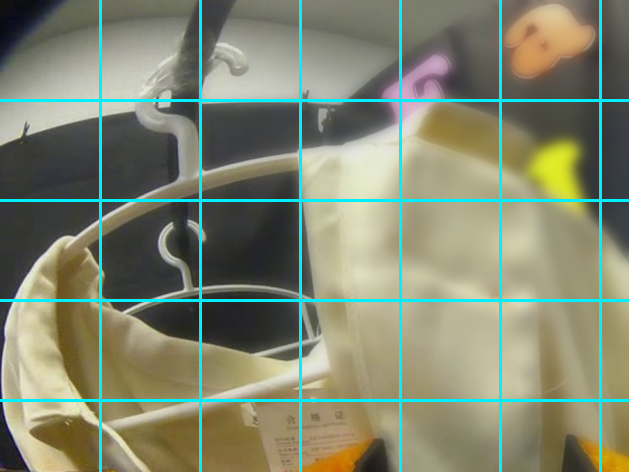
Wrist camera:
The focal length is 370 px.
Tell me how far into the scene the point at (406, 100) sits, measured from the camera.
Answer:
0.99 meters
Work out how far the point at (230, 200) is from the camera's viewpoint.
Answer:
1.22 meters
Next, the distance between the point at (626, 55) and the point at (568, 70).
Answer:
0.14 meters
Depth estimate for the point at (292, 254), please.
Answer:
1.27 meters
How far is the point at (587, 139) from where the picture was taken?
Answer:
0.52 meters
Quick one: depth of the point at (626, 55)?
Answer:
0.44 meters
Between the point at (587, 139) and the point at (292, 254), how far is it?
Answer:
0.98 meters
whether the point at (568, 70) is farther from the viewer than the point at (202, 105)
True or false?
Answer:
False
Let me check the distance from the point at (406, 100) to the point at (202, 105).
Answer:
0.72 meters
